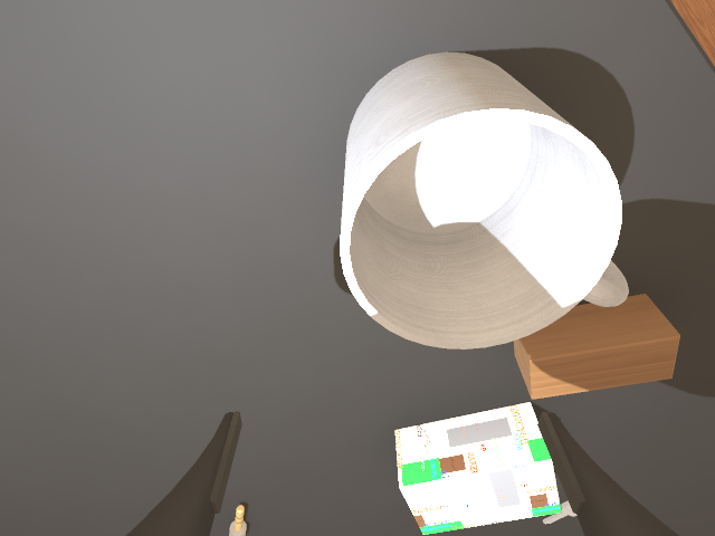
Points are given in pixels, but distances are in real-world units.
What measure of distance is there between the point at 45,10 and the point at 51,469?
319 mm

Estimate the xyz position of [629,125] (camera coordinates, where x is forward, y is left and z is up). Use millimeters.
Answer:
(202, -118, 62)

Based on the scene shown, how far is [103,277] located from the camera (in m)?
0.248

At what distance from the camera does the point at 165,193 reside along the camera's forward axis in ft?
0.724

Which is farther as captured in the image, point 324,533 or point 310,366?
point 324,533

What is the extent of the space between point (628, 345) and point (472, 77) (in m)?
0.158

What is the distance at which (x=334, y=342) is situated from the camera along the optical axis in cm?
27.4

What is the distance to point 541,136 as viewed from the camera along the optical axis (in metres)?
0.185

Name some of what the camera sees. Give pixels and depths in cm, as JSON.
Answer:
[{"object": "box", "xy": [476, 469], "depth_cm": 27.7}, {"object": "plug", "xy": [238, 524], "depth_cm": 37.1}, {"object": "block", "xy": [599, 348], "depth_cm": 22.9}, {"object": "mug", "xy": [474, 208], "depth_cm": 22.0}, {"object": "key", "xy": [562, 515], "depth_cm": 37.4}]

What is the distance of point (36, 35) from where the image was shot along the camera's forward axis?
0.183m

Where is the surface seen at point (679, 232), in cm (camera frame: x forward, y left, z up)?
(23.1, -16.0, 1.7)

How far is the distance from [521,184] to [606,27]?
0.067 metres

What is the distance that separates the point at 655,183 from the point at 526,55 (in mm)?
90

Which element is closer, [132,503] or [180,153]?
[180,153]

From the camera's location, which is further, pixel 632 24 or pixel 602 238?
pixel 632 24

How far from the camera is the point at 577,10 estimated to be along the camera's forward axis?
0.177m

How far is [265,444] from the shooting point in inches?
12.96

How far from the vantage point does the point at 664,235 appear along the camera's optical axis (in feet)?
0.762
